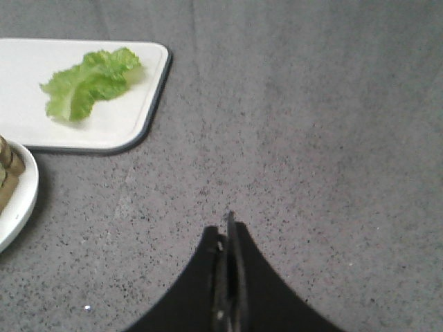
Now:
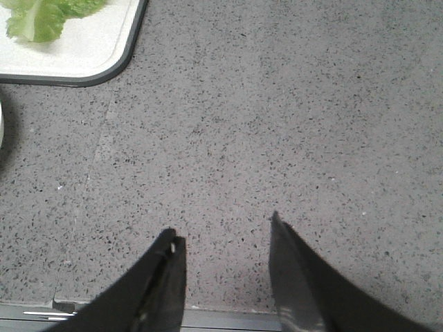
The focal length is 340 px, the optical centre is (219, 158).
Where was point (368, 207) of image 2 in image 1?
[354, 258]
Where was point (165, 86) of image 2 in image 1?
[177, 155]
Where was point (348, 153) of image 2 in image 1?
[335, 211]
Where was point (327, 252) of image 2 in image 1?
[318, 299]
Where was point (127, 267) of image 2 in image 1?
[139, 312]
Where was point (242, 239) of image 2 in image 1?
hidden
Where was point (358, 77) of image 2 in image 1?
[341, 147]
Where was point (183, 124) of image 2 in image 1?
[191, 187]
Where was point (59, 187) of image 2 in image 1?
[82, 241]
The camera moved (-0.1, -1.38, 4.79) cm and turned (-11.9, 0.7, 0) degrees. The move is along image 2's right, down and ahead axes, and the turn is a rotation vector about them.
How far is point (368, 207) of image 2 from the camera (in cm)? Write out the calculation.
Match in image 1: (354, 258)
Lens distortion: small
With the camera's turn undone = (354, 258) rotated by (11.9, -0.7, 0) degrees = (344, 184)
Disparity in x = 344 - 368 = -24 px
Pixels from centre = 344 - 219 = 125 px
Depth = (focal length × move right - pixels from centre × move ahead) / disparity = (340 × (-0.1) - 125 × 4.79) / (-24) = (-34 - 598.75) / (-24) = -632.75 / (-24) = 26.4 cm
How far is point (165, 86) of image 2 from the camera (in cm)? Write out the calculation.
Match in image 1: (177, 155)
Lens distortion: small
With the camera's turn undone = (177, 155) rotated by (11.9, -0.7, 0) degrees = (172, 83)
Disparity in x = 172 - 165 = 7 px, too small to triangulate
Depth ≈ 33.1 cm
